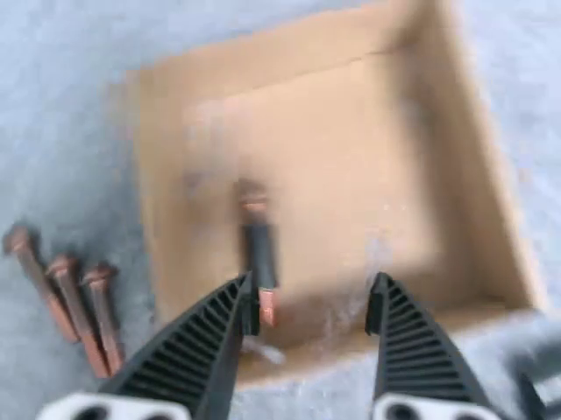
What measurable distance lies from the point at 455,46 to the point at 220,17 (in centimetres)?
14.3

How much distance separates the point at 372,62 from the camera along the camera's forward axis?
22.0 cm

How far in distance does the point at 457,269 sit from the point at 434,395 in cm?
13.4

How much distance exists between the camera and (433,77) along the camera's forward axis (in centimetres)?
20.4

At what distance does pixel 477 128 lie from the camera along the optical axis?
0.167 meters

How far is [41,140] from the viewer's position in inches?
9.87

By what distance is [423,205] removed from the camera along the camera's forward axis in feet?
0.680

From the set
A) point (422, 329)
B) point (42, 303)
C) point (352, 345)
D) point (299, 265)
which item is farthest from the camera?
point (42, 303)

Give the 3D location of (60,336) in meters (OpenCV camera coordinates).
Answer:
(-0.134, 0.074, 0.232)

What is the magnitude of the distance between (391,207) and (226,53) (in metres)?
0.115

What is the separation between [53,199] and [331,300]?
18.0 centimetres

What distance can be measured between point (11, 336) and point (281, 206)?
18.1 centimetres

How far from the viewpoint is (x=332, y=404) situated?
8.00 inches

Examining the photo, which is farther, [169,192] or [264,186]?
[264,186]

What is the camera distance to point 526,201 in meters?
0.201

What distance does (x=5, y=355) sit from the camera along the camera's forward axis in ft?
0.774

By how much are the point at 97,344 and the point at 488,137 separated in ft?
0.732

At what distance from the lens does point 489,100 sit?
0.211 meters

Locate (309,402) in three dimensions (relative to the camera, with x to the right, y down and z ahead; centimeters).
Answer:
(1.0, 9.9, 20.5)

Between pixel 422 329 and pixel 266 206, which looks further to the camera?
pixel 266 206

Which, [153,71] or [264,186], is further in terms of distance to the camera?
[264,186]

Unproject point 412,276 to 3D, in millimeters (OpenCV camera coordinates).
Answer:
(63, 34, 204)

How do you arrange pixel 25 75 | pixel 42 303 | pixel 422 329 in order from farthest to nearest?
pixel 25 75 → pixel 42 303 → pixel 422 329
